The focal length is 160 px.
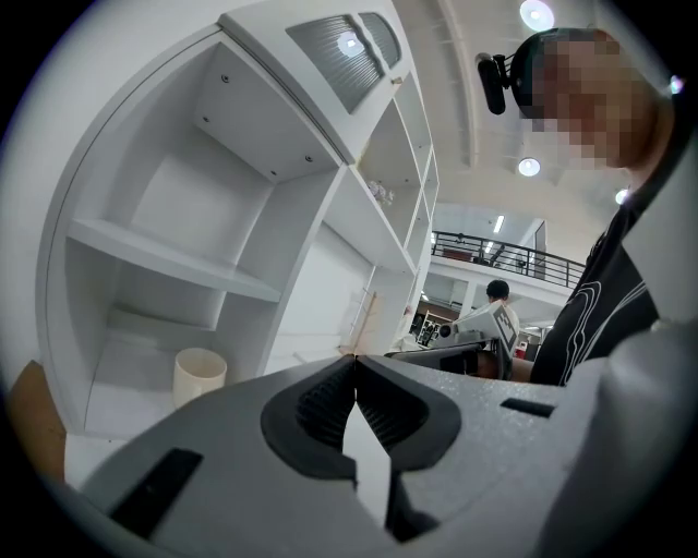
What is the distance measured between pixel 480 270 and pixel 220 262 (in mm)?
4906

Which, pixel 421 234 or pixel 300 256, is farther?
pixel 421 234

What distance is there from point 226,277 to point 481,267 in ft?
16.135

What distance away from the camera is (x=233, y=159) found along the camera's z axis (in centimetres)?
28.1

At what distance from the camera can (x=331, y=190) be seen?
248 millimetres

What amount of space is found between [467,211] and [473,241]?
0.908 metres

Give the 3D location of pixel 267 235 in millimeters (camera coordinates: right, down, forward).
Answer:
(-166, -84, 302)

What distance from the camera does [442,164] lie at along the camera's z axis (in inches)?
124.19

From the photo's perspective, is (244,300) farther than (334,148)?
Yes

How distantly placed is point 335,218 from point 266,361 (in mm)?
438

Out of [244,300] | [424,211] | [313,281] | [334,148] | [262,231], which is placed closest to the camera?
[334,148]

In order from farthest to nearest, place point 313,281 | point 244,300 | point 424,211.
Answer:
point 424,211, point 313,281, point 244,300

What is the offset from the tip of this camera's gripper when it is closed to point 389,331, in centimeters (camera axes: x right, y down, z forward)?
(19.4, 22.7, 70.8)

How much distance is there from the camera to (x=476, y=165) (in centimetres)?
266.7

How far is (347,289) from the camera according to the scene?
31.43 inches

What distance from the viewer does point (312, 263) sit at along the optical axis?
0.579 meters

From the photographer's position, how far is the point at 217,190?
0.919 feet

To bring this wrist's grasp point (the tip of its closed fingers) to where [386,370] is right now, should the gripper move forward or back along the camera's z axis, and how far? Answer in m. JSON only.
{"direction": "back", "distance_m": 0.026}

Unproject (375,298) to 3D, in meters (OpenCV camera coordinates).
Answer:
(0.127, 0.103, 0.832)

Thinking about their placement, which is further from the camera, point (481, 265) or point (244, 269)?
point (481, 265)

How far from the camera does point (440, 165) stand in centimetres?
320.9

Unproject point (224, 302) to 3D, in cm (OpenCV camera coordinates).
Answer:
(-30.2, 5.8, 33.4)

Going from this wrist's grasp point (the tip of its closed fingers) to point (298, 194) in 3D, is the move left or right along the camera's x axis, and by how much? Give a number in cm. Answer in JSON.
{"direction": "left", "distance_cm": 10.9}

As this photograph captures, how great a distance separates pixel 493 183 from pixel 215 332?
16.595ft

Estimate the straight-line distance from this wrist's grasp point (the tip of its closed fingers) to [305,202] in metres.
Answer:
0.257

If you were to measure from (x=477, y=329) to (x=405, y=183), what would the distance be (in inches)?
26.23

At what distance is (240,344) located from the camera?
9.95 inches
